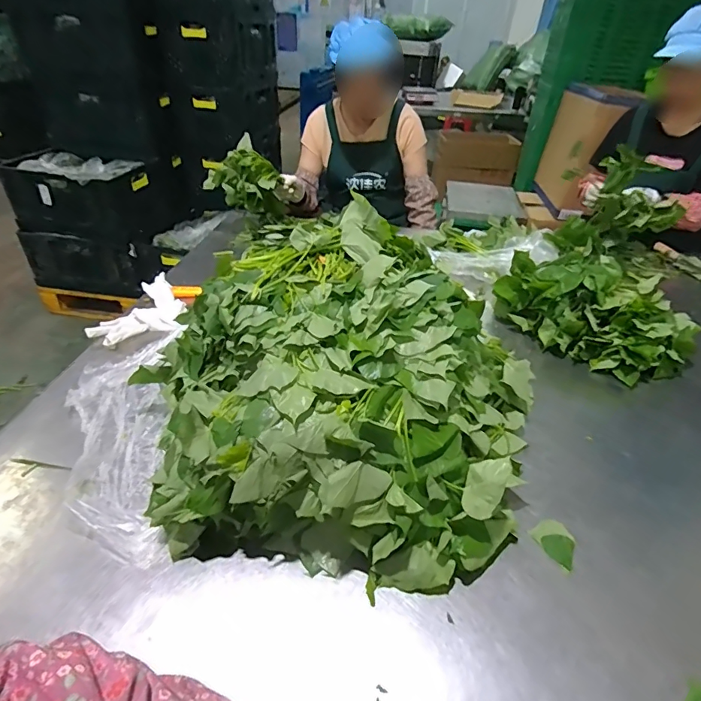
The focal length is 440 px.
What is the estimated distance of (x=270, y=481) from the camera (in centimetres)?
49.3

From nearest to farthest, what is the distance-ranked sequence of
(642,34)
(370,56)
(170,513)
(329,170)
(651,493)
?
(170,513), (651,493), (370,56), (329,170), (642,34)

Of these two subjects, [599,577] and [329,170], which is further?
[329,170]

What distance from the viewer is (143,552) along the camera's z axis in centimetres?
52.2

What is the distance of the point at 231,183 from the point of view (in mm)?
1198

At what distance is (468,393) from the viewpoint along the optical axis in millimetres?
583

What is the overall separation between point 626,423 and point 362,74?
1222 millimetres

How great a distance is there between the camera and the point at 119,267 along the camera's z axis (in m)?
1.938

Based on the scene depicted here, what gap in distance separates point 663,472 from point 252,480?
0.647m

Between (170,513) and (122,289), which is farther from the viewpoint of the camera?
(122,289)

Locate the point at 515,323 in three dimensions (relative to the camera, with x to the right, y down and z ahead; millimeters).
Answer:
(359, -59, 942)

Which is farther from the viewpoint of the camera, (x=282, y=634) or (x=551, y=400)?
(x=551, y=400)

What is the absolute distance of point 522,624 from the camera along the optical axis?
48.4 centimetres

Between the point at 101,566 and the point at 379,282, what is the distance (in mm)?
487

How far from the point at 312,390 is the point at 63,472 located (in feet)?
1.254

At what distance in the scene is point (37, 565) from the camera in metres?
0.515

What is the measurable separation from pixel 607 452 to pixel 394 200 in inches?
45.27

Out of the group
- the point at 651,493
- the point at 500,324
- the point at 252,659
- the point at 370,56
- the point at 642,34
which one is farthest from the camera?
the point at 642,34

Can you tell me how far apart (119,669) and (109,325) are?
2.347 ft

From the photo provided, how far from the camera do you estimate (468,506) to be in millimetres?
501

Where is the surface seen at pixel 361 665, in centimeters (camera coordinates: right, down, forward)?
(1.1, 32.7, 45.3)

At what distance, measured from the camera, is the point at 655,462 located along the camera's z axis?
719 mm

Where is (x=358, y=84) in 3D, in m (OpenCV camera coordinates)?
(0.027, -0.842, 1.373)
